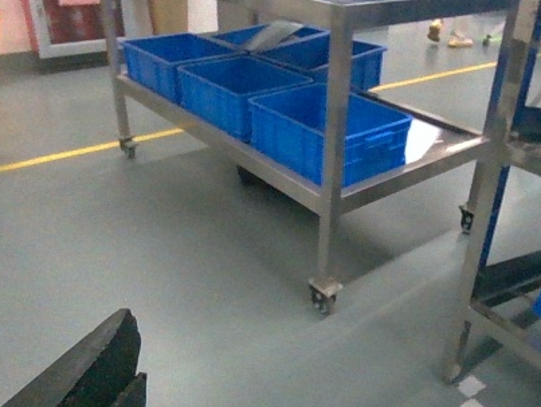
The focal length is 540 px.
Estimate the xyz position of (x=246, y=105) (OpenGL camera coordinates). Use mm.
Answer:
(-77, 322, -1798)

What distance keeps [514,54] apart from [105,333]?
3.489 ft

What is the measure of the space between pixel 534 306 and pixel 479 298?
12.9cm

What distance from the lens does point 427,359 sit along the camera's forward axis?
1.491 meters

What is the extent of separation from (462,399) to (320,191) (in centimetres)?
67.2

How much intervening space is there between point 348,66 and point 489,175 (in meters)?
0.430

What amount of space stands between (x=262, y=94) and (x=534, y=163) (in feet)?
3.283

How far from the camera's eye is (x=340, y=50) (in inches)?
50.68

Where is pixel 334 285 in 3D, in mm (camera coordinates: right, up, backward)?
(195, -248, -1626)

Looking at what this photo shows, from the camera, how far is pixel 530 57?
38.21 inches

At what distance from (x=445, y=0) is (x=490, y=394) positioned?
105.8 cm

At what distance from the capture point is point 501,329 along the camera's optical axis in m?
1.198

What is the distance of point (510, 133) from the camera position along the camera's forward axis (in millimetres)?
1054

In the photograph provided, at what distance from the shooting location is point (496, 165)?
42.93 inches

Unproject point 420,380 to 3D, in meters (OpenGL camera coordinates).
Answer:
(0.403, -0.478, -1.422)

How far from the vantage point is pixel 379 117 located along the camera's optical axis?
1712 mm

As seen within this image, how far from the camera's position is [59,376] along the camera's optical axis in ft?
0.268

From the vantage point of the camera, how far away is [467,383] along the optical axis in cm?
140.7
